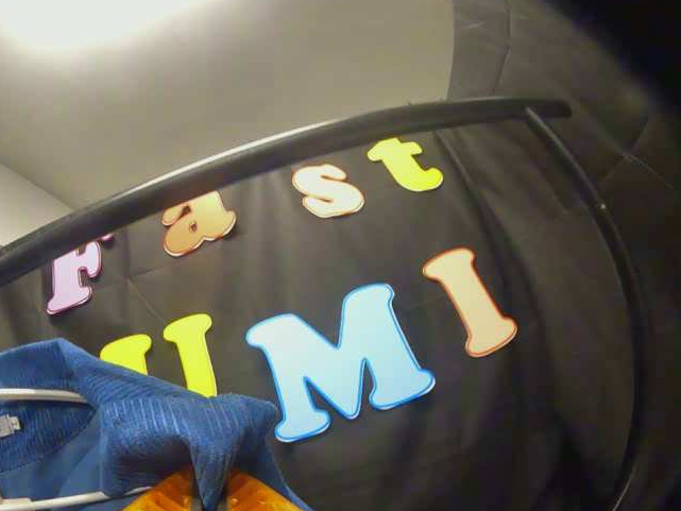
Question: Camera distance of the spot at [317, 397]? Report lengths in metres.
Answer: About 0.657m.

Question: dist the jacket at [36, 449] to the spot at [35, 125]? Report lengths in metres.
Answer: About 2.471m.

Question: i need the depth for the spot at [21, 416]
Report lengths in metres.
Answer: About 0.120m.

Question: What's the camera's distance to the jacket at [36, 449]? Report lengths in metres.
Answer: About 0.115m.

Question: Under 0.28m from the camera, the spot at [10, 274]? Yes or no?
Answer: Yes.

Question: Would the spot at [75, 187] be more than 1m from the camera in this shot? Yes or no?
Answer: Yes.

